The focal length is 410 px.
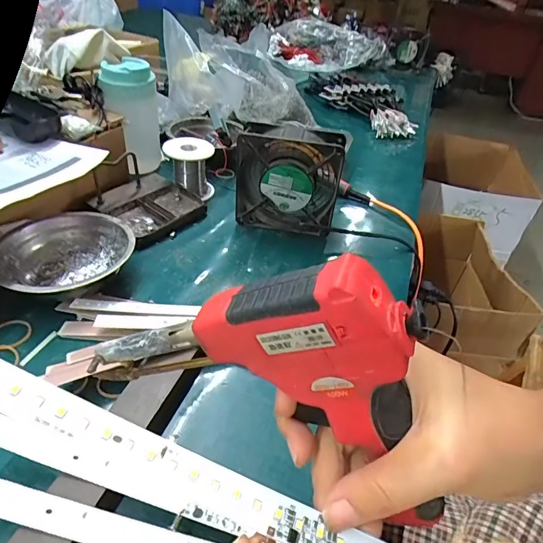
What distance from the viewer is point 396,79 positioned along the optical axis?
1311mm

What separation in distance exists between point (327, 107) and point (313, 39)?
18.84 inches

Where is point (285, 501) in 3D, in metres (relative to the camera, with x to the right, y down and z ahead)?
(0.006, 0.100, 0.178)

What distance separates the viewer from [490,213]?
4.222ft

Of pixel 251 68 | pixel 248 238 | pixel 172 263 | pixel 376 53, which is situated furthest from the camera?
pixel 376 53

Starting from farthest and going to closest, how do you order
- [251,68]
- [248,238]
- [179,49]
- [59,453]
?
[251,68] → [179,49] → [248,238] → [59,453]

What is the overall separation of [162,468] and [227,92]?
65.0 cm

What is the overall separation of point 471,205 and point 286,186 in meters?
1.015

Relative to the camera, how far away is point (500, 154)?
161.4 cm

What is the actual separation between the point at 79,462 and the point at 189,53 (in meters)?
0.648

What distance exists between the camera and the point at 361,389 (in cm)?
16.9

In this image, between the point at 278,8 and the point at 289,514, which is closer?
the point at 289,514

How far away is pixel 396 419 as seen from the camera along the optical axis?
177 mm

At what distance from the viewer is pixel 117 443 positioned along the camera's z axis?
16.7 cm

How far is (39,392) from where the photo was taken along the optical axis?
0.543ft

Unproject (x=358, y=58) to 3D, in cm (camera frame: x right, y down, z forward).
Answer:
(26.5, -65.0, 124.2)

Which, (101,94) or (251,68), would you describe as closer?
(101,94)

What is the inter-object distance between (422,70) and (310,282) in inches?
58.56

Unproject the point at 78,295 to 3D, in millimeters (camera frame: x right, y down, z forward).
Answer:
(-182, 22, 383)

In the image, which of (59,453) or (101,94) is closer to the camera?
(59,453)

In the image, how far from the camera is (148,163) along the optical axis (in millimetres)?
628

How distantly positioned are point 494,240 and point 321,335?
1360 millimetres

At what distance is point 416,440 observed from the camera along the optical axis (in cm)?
17.3
